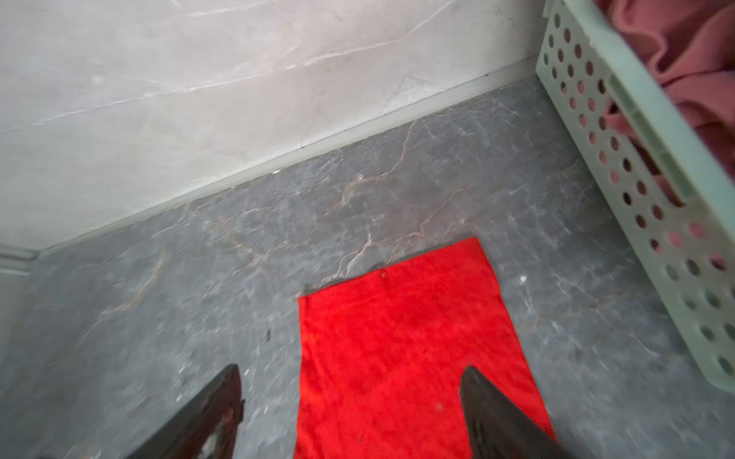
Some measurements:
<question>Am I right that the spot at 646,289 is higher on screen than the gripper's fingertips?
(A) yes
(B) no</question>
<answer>(A)</answer>
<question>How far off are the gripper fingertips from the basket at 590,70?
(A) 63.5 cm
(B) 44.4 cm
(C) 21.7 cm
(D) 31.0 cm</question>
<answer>(C)</answer>
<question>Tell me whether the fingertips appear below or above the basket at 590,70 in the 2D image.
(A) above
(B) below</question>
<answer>(B)</answer>
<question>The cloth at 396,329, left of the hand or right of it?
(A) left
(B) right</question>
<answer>(B)</answer>
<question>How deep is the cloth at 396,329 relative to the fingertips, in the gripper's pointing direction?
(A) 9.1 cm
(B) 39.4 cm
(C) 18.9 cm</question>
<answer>(A)</answer>
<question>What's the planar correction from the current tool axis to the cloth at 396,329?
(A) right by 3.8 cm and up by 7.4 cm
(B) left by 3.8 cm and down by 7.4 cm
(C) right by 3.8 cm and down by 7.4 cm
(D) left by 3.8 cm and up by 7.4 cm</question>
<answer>(C)</answer>
